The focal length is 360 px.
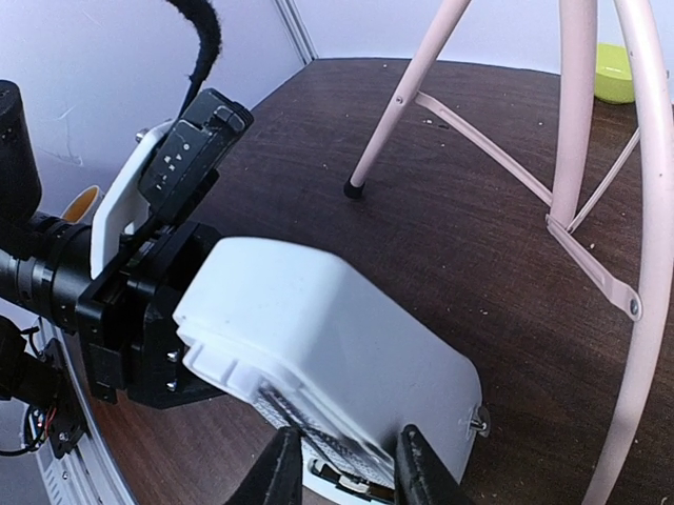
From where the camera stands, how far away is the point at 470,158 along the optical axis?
35.6cm

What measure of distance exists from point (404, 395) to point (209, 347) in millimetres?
61

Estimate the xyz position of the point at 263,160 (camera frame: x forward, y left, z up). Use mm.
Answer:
(488, 111, 127)

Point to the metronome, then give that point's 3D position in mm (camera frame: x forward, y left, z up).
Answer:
(337, 347), at (82, 1, -23)

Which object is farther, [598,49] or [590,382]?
[598,49]

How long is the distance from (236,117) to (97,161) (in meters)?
0.53

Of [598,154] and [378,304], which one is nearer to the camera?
[378,304]

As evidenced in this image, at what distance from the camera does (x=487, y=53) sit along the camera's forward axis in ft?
1.56

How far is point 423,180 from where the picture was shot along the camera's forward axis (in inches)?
14.10

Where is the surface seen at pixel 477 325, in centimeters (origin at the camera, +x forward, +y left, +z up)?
(24.9, -10.1, -5.6)

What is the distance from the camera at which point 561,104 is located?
159 mm

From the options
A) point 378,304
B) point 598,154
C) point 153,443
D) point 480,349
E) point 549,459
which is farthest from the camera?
point 598,154

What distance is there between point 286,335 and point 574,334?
0.23 m

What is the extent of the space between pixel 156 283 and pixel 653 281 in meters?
0.19

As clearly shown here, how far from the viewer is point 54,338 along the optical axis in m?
0.40

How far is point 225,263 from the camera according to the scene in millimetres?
87

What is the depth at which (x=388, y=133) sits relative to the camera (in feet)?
0.87

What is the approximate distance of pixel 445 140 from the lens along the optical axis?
0.39m

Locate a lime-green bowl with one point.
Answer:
[614,72]
